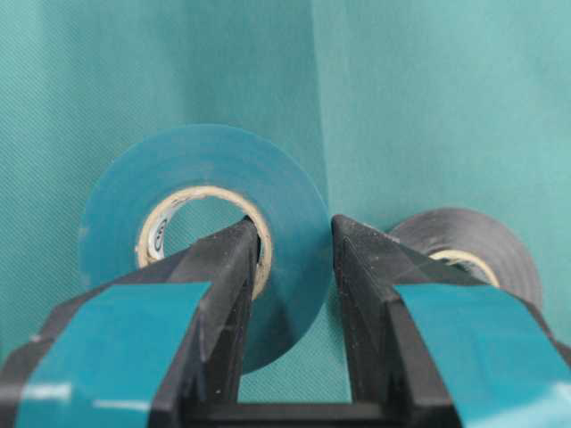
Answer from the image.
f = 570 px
Judge whether the surface at (539, 119) lies more than 50 cm away from the camera.
A: Yes B: No
B: No
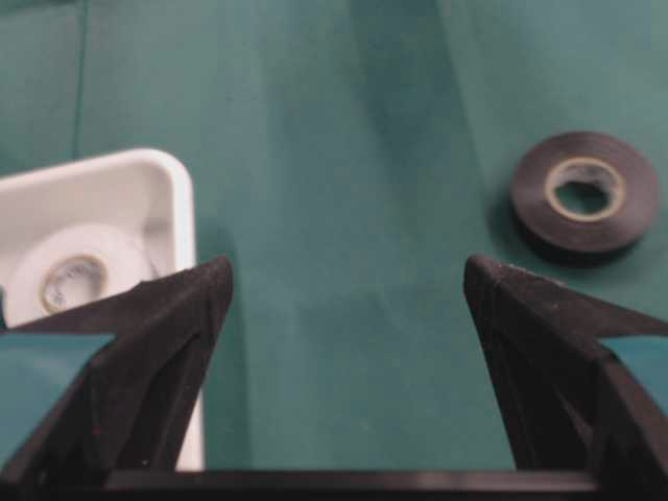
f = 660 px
Judge whether the surface at (105, 214) lies more than 76 cm away from the camera.
A: No B: Yes
A: No
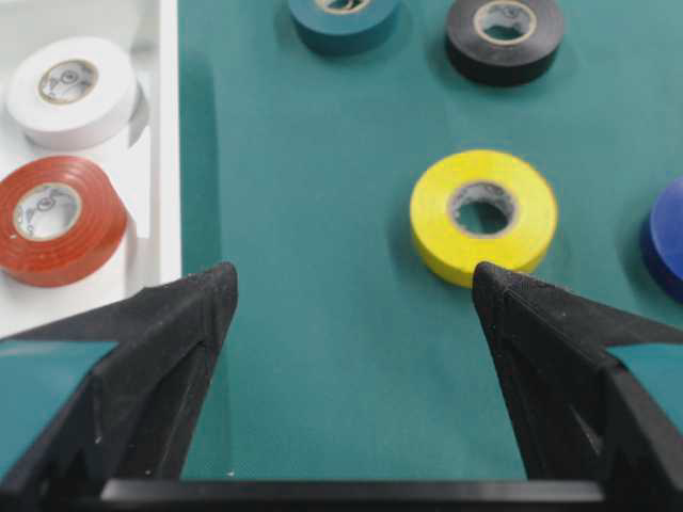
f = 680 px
Judge whether the surface at (127, 458) lies more than 9 cm away from the camera.
A: Yes B: No
A: Yes
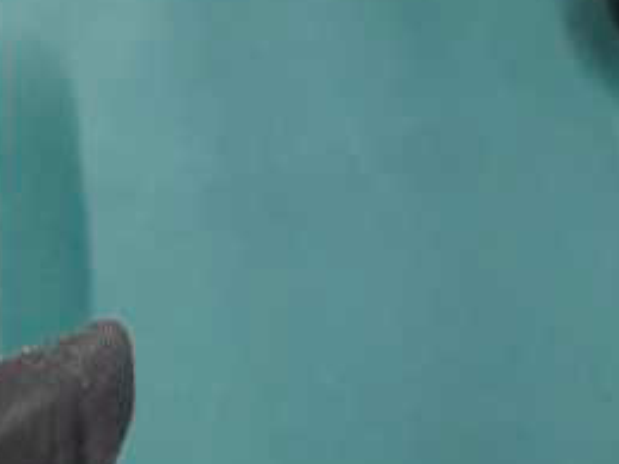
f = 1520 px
Judge whether the surface at (417, 362) lies more than 16 cm away from the camera.
A: No B: Yes
B: Yes
